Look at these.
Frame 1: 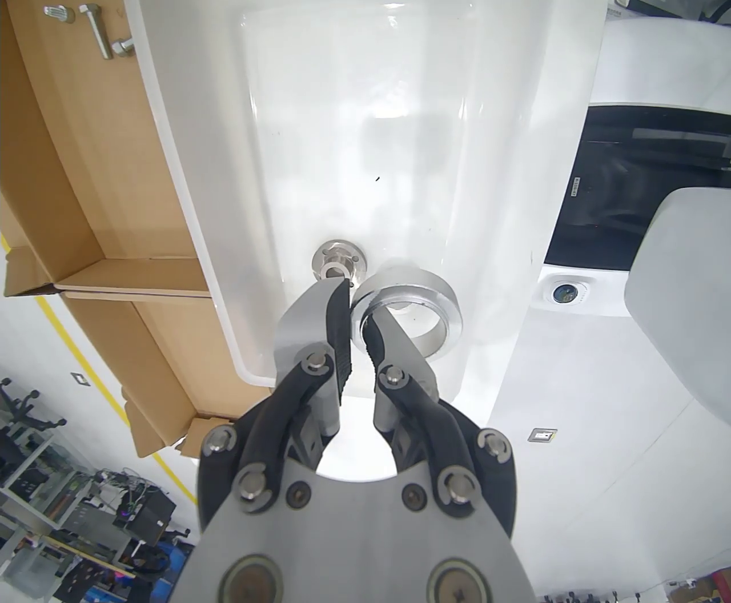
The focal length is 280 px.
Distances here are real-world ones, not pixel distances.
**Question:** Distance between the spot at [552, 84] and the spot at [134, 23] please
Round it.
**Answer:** Around 10 in.

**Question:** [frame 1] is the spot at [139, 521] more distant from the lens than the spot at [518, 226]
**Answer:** yes

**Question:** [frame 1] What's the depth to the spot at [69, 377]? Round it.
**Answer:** Maybe 76 in.

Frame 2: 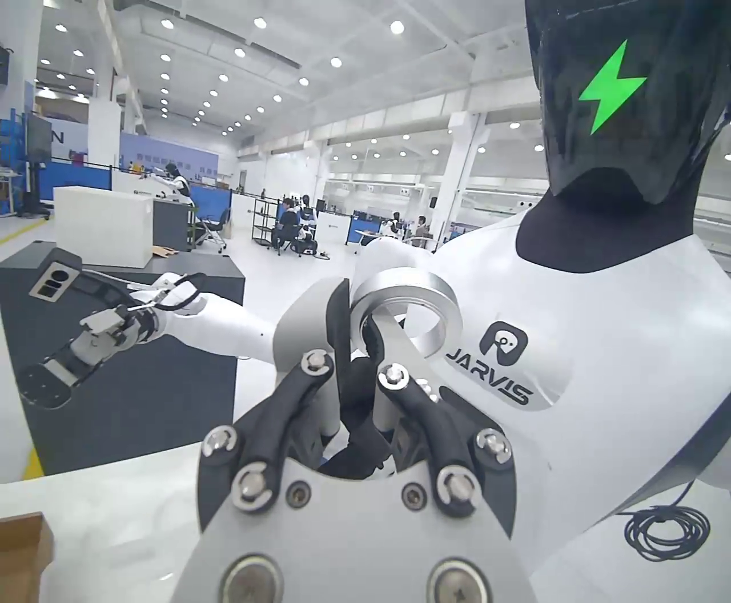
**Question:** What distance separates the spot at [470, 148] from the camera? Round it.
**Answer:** Estimated at 210 in.

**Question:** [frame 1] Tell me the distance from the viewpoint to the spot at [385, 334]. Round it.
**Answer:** That's 4 in.

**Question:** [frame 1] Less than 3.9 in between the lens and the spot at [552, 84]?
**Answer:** no

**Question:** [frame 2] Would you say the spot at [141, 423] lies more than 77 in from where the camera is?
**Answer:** no

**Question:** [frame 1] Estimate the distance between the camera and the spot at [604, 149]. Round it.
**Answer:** It's 20 in away.

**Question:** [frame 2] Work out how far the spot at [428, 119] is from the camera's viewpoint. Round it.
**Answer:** About 224 in.

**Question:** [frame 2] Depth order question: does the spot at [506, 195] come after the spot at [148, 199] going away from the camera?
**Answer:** yes

